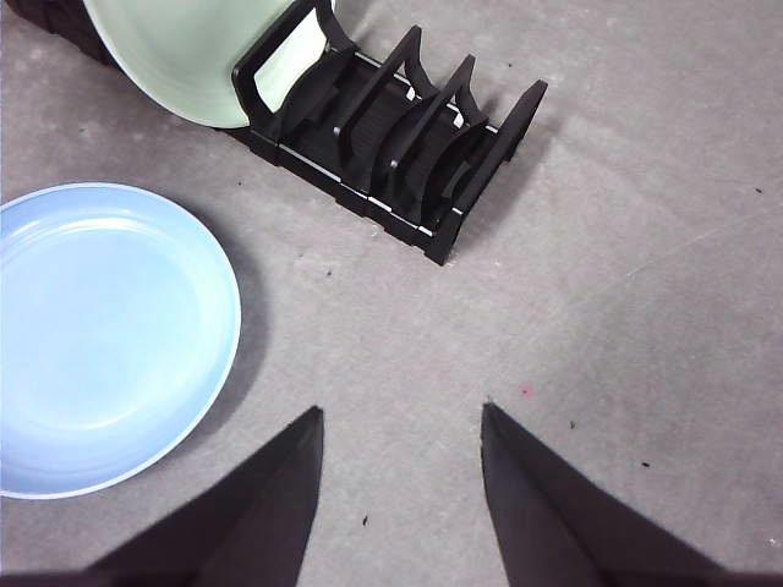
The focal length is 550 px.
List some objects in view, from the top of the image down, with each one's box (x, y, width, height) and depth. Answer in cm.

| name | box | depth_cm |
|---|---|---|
| black dish rack | [6, 0, 541, 264] | 35.0 |
| pale green plate | [84, 0, 241, 127] | 36.1 |
| light blue plate | [0, 183, 240, 316] | 36.5 |

